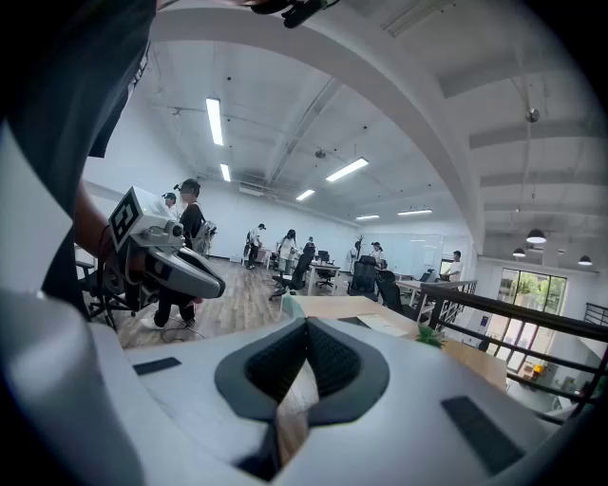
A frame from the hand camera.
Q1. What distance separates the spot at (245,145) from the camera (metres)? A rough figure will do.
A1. 3.30 m

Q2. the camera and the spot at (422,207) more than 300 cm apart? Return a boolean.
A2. true

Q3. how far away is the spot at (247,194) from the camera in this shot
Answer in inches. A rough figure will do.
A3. 214 in

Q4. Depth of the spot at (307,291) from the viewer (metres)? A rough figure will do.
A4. 3.59 m

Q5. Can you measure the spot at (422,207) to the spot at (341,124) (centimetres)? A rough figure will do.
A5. 471 cm

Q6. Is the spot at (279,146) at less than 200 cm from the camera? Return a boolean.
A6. false

